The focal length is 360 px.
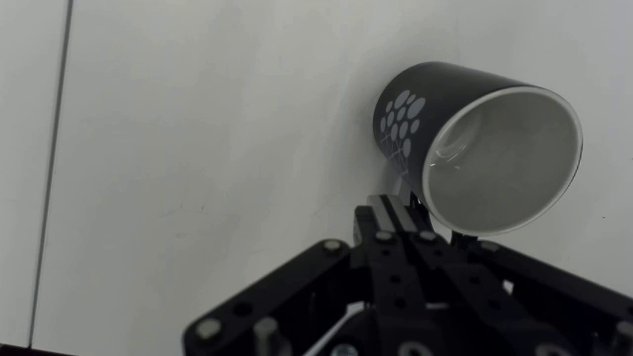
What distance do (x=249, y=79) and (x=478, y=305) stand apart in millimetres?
208

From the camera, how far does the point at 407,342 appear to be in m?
0.07

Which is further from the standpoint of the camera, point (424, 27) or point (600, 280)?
point (600, 280)

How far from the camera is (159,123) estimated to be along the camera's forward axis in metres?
0.26

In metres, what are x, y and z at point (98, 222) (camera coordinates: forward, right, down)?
(0.279, -0.169, 0.033)

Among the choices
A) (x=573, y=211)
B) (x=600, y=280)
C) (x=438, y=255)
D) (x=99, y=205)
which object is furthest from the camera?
(x=600, y=280)

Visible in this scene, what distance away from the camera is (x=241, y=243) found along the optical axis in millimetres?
302

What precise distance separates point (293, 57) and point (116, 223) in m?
0.18

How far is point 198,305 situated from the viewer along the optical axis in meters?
0.32

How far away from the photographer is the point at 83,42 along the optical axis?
0.751ft

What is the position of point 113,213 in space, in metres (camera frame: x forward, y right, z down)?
(0.278, -0.157, 0.026)

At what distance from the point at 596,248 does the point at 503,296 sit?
33.0 centimetres

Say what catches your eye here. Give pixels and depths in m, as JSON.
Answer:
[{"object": "cup", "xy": [476, 148], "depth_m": 0.256}]

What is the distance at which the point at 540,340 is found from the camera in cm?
7.6

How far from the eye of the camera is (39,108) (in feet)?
0.79

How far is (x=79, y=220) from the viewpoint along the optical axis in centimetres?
27.7

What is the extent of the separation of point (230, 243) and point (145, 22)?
0.17 m
